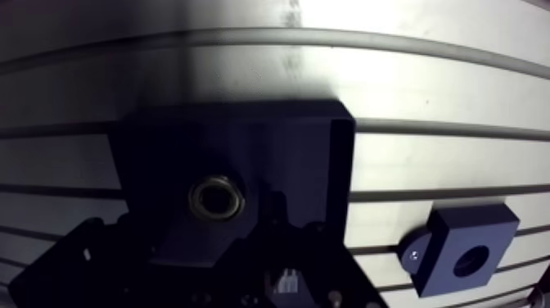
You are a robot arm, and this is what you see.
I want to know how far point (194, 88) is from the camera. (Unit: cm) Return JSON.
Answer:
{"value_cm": 16.7}
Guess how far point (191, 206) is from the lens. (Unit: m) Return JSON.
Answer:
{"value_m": 0.181}
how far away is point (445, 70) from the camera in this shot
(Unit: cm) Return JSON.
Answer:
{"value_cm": 16.1}
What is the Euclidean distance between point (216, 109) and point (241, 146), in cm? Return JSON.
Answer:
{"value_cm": 2.7}
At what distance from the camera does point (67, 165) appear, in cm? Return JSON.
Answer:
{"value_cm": 18.9}
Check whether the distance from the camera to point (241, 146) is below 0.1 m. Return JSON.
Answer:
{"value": false}
